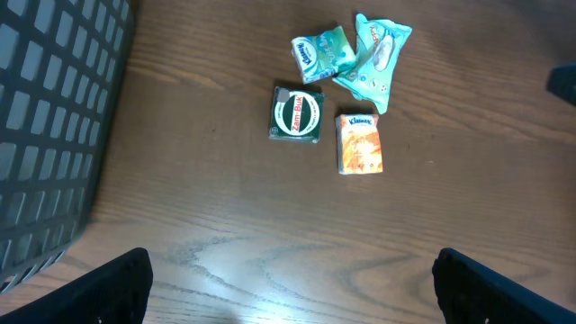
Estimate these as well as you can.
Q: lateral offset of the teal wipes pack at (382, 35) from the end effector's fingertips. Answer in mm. Right 115mm.
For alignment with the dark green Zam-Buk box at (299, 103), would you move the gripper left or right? Right.
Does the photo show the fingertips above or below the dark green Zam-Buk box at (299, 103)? Below.
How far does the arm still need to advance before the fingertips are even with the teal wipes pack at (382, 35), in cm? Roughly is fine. 33cm.
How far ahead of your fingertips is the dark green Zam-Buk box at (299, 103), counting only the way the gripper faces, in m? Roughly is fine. 0.29m.
